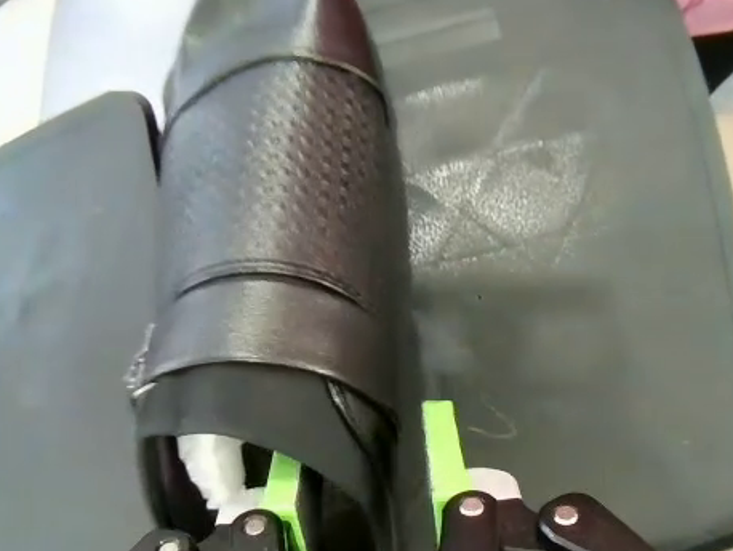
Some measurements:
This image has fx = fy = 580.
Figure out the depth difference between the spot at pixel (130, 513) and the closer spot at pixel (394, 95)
35mm
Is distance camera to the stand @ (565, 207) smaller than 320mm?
yes
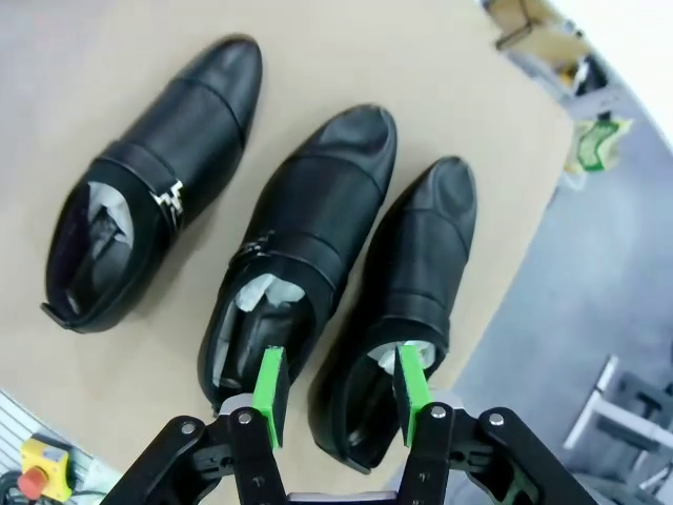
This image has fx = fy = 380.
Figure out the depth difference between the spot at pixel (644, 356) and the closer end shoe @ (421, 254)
1343mm
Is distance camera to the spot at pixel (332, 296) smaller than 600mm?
yes
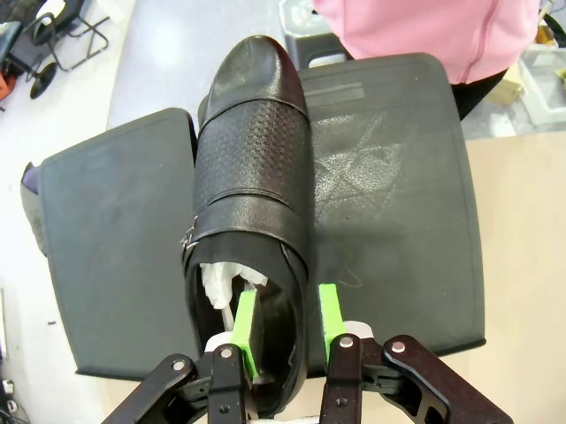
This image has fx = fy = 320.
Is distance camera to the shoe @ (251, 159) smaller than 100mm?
no
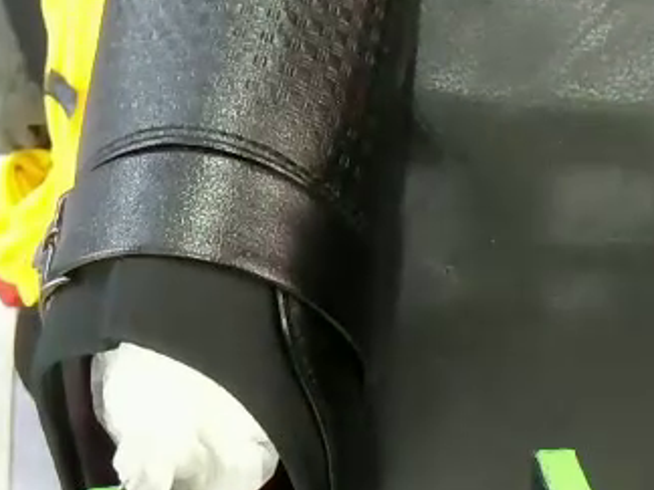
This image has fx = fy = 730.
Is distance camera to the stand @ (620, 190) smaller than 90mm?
no
